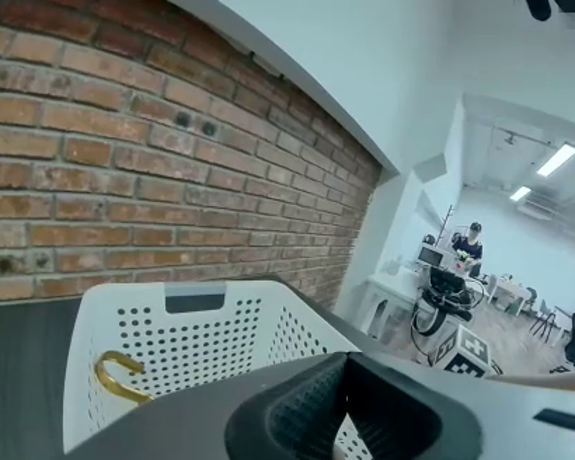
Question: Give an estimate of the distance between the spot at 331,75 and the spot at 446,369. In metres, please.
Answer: Estimated: 0.770 m.

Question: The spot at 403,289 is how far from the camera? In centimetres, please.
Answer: I'd say 111.7 cm.

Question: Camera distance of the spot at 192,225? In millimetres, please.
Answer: Around 614 mm.

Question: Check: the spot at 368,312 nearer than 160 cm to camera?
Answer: yep

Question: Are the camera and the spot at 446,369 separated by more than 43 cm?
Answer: nope

